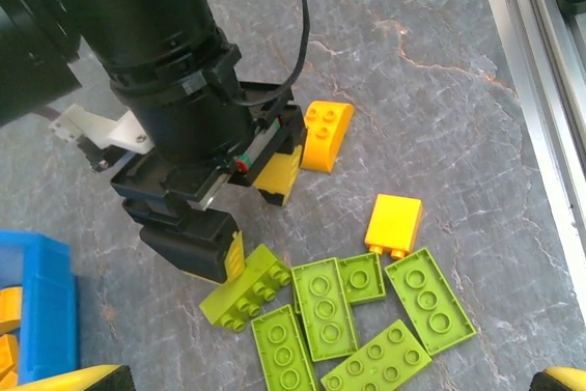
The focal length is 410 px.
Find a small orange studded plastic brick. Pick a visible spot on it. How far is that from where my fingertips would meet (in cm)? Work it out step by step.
Where the fingertips would meet: at (332, 385), depth: about 9.4 cm
Small orange studded plastic brick: at (328, 118), depth: about 32.6 cm
Ahead = object depth - fingertip depth = 32.6 - 9.4 = 23.2 cm
Right of the fingertips: about 0.0 cm
Down from the fingertips: about -12.7 cm
Distance = sqrt(ahead^2 + right^2 + down^2) = sqrt(23.2^2 + 0.0^2 + (-12.7)^2) = 26.4 cm
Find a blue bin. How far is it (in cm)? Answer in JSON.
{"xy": [35, 263], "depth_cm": 32.2}
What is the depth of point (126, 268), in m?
0.36
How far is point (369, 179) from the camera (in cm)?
32.0
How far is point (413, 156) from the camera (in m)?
0.32
